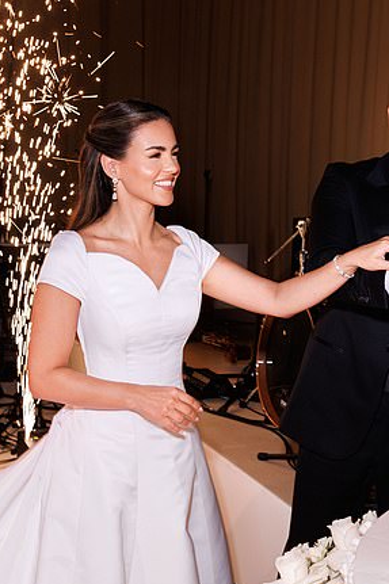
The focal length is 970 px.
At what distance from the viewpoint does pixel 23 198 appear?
10.3m

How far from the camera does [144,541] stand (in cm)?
264

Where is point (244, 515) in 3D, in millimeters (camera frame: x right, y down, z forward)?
(224, 986, 4325)

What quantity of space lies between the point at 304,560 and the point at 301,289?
1.13 metres

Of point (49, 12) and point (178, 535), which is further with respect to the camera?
point (49, 12)

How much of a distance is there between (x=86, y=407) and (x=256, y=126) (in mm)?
7292

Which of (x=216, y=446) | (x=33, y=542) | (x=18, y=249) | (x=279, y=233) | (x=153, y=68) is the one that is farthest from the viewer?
(x=153, y=68)

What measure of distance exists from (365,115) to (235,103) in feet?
7.52

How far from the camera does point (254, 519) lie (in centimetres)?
428

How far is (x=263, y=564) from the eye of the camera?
4094 mm

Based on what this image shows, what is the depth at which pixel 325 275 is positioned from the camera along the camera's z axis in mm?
2670

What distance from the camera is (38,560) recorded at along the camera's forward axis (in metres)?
2.54

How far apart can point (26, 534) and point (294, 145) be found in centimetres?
676

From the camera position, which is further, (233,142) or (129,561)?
(233,142)

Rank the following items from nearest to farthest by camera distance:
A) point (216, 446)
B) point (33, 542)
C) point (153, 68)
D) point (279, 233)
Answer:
point (33, 542), point (216, 446), point (279, 233), point (153, 68)

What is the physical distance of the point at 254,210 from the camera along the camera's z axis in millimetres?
9575

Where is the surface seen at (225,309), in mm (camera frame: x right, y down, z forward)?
(299, 164, 9222)

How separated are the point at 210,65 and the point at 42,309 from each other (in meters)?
8.18

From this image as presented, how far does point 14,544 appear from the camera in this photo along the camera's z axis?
2.58 m

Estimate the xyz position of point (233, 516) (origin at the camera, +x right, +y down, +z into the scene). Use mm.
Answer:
(178, 1006, 4391)

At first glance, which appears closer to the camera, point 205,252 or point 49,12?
point 205,252

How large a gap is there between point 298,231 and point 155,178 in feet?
10.3

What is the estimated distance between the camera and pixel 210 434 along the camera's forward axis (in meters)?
5.98
